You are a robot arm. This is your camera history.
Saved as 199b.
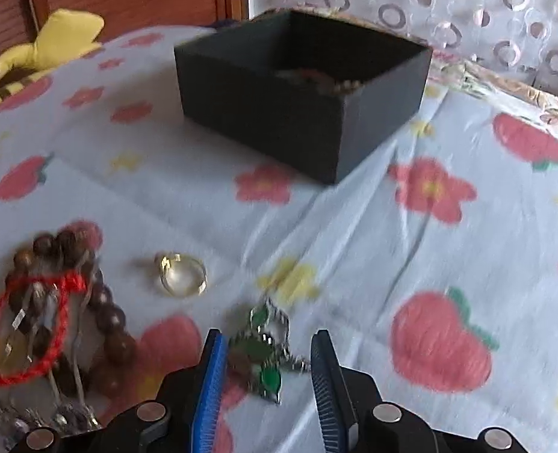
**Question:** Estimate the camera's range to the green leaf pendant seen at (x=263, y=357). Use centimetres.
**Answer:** 13.2 cm

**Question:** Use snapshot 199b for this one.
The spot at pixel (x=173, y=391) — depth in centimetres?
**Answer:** 8.4 cm

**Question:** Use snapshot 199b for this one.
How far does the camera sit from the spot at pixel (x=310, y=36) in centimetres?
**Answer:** 27.8 cm

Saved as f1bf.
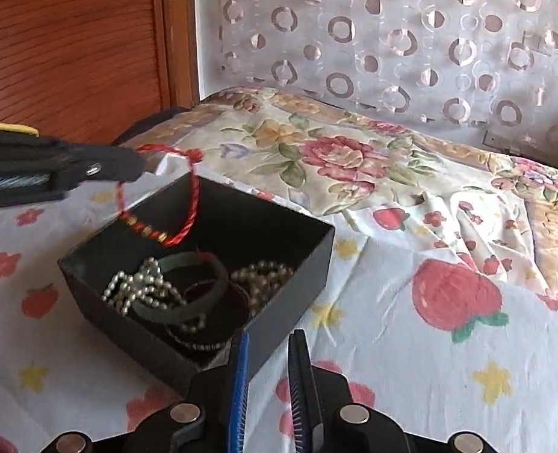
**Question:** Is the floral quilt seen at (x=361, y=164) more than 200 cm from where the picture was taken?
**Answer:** no

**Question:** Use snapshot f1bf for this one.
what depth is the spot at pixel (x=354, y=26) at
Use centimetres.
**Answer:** 171.5 cm

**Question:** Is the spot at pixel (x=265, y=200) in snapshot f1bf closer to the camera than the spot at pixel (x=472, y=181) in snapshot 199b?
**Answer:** no

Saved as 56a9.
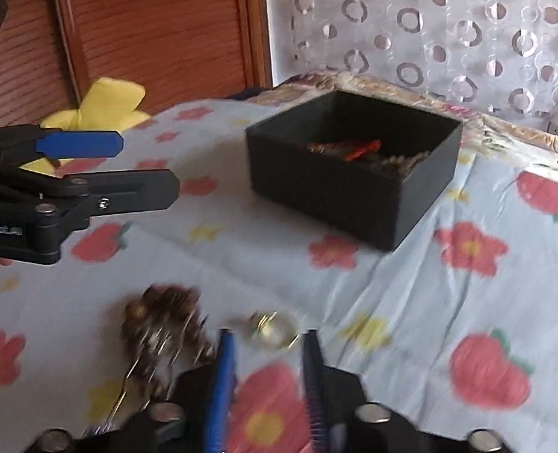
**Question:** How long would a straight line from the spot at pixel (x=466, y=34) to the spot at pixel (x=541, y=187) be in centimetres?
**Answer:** 179.4 cm

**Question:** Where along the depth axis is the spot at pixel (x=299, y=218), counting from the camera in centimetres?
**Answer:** 27.2 cm

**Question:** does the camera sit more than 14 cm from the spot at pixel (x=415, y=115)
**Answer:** yes

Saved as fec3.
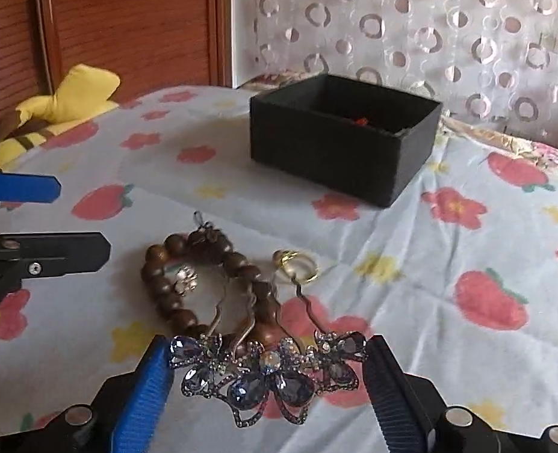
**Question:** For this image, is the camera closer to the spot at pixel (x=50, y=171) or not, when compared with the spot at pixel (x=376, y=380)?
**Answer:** no

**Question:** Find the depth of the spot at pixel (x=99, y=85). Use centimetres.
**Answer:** 65.9 cm

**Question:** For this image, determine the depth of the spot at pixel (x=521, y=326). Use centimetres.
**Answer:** 17.3 cm

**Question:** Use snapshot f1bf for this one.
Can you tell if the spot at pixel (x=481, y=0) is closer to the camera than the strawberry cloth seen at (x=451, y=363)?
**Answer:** no

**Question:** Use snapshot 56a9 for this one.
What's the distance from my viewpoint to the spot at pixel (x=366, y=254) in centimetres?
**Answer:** 23.6 cm

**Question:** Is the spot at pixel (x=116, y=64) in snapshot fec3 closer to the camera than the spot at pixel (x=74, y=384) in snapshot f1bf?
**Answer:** no

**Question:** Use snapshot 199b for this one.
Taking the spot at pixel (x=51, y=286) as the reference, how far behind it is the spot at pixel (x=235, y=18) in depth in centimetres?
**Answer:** 115.4 cm

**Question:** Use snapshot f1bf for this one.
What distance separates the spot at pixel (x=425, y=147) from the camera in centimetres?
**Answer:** 112.4 cm

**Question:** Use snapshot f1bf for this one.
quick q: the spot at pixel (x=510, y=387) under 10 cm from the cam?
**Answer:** no

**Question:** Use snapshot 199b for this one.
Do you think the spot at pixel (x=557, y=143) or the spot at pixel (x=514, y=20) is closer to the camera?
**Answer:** the spot at pixel (x=557, y=143)

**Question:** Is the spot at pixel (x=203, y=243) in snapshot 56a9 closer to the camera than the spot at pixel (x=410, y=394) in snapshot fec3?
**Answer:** no

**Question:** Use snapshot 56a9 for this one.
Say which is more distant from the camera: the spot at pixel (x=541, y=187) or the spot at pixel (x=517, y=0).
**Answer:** the spot at pixel (x=517, y=0)

